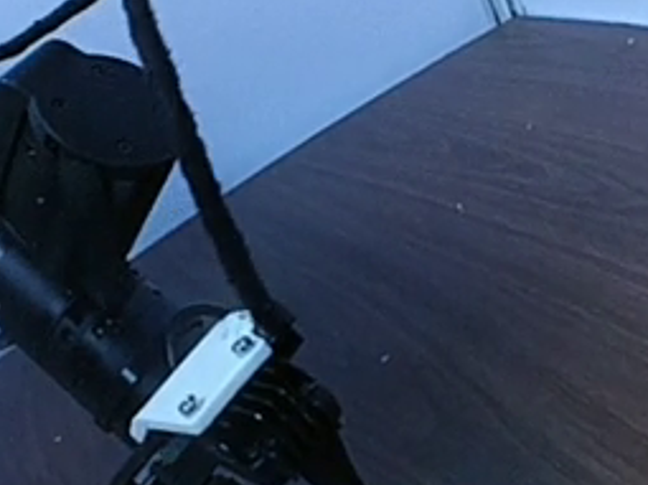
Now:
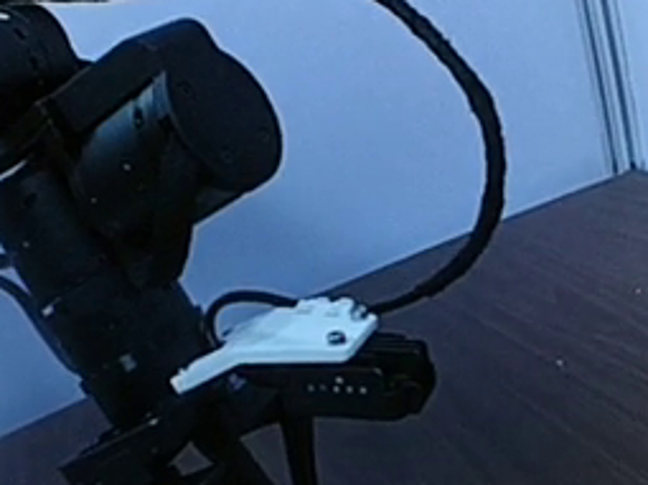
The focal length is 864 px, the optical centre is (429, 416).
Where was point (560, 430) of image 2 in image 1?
[466, 268]
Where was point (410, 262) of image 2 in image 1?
[308, 146]
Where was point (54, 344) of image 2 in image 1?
moved
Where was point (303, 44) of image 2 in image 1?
out of view
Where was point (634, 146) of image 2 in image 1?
out of view
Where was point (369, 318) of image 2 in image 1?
moved
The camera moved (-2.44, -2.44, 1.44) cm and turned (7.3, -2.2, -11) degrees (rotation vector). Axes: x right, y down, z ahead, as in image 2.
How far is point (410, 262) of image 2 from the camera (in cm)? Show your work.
In image 1: (308, 146)
Lens distortion: too large to triangulate
Estimated depth ≈ 79.9 cm
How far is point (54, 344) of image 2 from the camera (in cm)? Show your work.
In image 1: it moved, so can't triangulate
Estimated depth ≈ 33.0 cm
